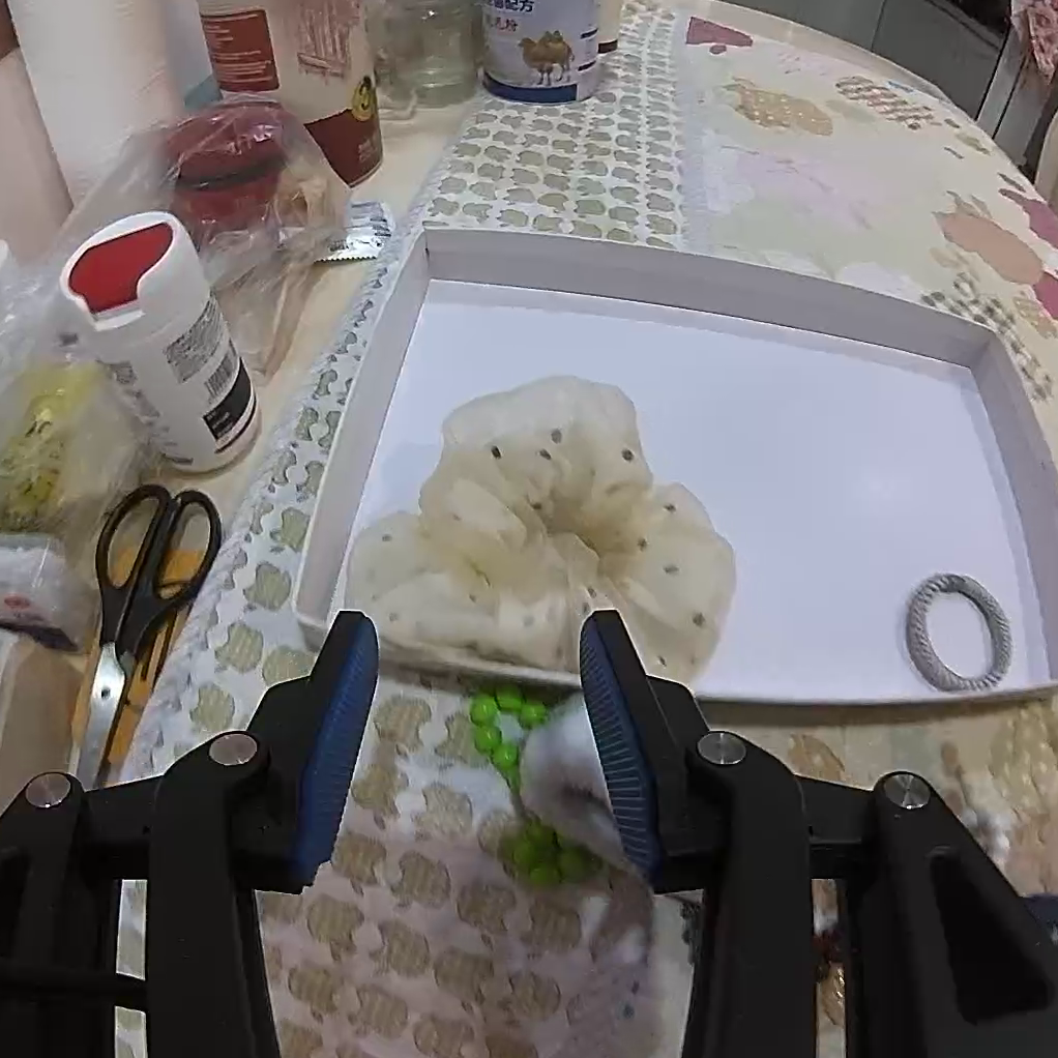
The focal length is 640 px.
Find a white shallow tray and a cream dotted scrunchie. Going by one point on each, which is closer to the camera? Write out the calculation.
White shallow tray: pixel (688, 284), depth ~ 30.7 cm
Cream dotted scrunchie: pixel (544, 537), depth ~ 21.3 cm
Compare the depths: 21.3 < 30.7
Closer to the camera: cream dotted scrunchie
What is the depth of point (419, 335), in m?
0.31
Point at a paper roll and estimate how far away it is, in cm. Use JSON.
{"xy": [88, 30], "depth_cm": 22.4}
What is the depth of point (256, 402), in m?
0.28
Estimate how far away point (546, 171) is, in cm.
39.9
